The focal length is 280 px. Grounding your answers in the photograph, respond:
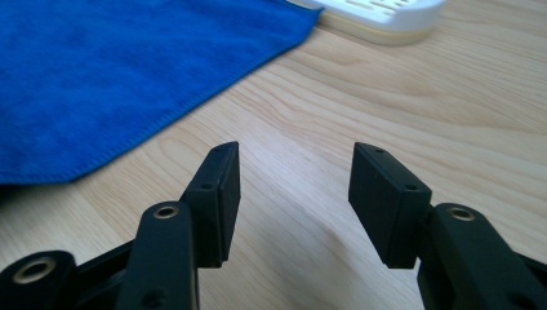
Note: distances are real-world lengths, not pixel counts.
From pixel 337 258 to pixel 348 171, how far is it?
0.143ft

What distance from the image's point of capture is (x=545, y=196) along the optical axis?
127 mm

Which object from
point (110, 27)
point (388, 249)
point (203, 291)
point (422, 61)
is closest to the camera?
point (388, 249)

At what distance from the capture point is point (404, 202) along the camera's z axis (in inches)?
2.77

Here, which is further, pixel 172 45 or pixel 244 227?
pixel 172 45

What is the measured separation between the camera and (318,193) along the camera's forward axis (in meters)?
0.132

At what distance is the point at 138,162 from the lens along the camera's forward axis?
147mm

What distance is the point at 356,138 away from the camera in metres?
0.150

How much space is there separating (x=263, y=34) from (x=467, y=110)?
0.143 m

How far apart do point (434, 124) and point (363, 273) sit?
0.094 m

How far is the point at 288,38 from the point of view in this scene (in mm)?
204

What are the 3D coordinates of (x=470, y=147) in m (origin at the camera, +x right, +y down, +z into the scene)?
(0.102, -0.004, 0.144)

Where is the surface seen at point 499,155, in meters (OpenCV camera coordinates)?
(0.115, 0.000, 0.141)

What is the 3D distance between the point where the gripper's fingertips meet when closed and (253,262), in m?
0.041

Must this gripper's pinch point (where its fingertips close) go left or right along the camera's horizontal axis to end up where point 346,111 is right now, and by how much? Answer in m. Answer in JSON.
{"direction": "right", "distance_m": 0.034}

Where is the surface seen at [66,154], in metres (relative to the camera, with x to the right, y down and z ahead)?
(-0.112, 0.000, 0.151)

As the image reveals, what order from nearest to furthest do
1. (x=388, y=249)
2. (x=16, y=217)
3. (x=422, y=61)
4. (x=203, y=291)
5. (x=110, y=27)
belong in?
(x=388, y=249) < (x=203, y=291) < (x=16, y=217) < (x=422, y=61) < (x=110, y=27)

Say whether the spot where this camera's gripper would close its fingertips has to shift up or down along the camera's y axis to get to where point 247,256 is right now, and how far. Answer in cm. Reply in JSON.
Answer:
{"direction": "down", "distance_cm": 3.6}

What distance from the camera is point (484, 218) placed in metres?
0.064

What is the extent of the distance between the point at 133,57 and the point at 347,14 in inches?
6.12

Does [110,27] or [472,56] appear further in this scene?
[110,27]

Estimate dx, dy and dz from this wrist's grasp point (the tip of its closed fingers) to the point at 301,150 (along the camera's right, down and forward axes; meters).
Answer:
(0.006, -0.009, 0.035)

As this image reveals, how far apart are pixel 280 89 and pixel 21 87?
0.174m

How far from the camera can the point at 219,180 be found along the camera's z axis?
0.076 m

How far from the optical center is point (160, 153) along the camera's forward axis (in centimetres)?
15.0

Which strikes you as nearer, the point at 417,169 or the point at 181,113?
the point at 417,169

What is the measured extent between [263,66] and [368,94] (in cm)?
7.1
